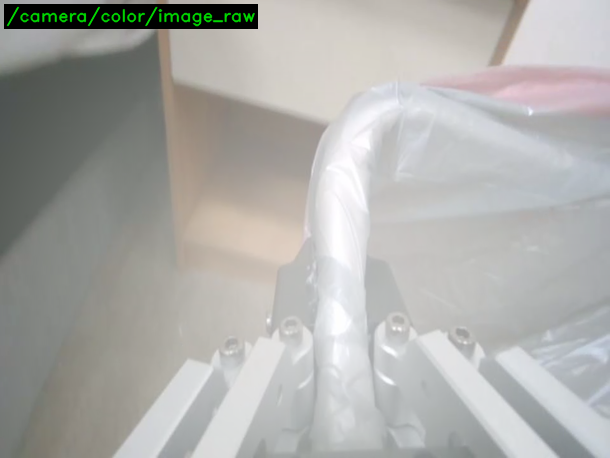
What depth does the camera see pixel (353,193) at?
The camera is 11.4cm from pixel (353,193).

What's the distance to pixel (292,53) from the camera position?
Around 36.6cm.

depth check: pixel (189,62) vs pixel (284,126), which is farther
The more distant is pixel (284,126).

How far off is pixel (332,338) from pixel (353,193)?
Roughly 4.0cm.

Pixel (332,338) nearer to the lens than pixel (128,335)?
Yes.

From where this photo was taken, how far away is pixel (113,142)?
49.5cm from the camera.

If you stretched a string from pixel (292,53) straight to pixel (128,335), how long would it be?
40.2cm

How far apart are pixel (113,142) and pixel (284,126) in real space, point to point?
Roughly 37.2cm.

